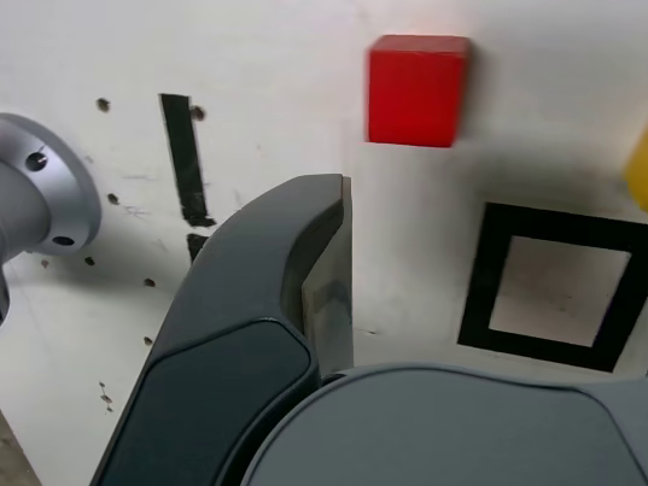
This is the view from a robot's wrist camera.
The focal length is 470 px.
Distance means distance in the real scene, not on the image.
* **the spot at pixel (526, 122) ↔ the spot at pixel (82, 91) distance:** 25.5 cm
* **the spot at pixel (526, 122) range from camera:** 22.6 cm
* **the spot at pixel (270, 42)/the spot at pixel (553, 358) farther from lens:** The spot at pixel (553, 358)
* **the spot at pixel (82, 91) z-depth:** 28.6 cm
